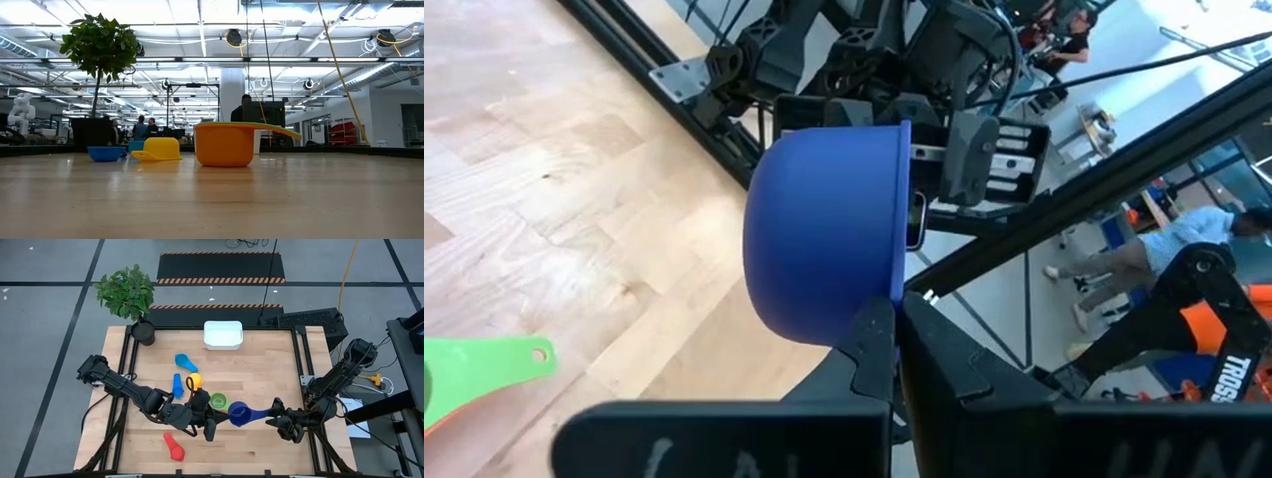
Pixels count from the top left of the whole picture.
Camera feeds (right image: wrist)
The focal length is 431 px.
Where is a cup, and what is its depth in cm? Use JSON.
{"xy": [823, 226], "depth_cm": 11.1}
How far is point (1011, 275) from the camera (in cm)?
340.4
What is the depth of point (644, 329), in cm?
39.2
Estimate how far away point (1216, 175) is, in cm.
468.4
